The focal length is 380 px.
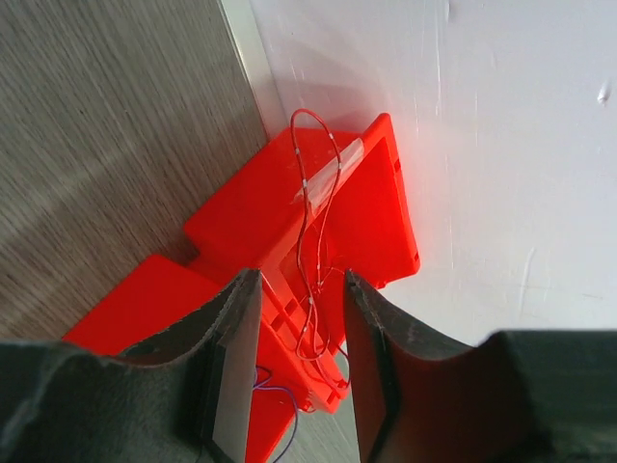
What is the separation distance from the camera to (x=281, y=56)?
0.249m

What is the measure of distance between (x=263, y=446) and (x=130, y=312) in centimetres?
14.3

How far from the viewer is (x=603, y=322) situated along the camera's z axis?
0.751 feet

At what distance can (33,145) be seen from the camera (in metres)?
0.153

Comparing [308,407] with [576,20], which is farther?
[308,407]

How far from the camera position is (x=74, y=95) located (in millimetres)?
160

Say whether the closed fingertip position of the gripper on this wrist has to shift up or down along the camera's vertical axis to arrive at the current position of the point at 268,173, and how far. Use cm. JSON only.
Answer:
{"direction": "up", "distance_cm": 5.3}

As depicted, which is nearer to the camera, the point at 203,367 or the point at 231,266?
the point at 203,367

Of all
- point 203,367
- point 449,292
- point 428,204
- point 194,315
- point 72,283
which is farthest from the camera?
point 449,292

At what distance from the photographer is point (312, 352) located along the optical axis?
20.2 cm

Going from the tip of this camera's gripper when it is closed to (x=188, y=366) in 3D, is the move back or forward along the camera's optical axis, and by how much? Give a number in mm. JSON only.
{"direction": "back", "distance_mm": 92}

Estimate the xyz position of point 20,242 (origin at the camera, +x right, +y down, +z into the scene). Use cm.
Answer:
(-12.1, 0.4, 15.7)

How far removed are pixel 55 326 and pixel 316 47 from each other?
206 millimetres

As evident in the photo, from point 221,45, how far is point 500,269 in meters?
0.223

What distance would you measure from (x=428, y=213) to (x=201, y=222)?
0.151m

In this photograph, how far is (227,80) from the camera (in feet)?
0.710

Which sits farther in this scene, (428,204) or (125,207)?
(428,204)

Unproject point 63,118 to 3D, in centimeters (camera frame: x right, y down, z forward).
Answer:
(-10.4, -4.9, 15.9)

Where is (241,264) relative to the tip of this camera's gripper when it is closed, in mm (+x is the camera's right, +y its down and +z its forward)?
(-27, -4, 22)

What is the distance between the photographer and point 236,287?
121 millimetres

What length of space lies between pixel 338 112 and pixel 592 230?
161 mm

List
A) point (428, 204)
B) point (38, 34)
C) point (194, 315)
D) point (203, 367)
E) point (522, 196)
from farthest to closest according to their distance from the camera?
point (428, 204) → point (522, 196) → point (38, 34) → point (194, 315) → point (203, 367)

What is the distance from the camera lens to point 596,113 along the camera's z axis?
0.165 meters

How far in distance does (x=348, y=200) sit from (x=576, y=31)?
0.518ft

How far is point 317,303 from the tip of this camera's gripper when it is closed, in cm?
18.0

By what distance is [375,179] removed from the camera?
0.244 meters

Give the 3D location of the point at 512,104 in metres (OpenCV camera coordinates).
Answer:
(0.099, -0.063, 0.184)
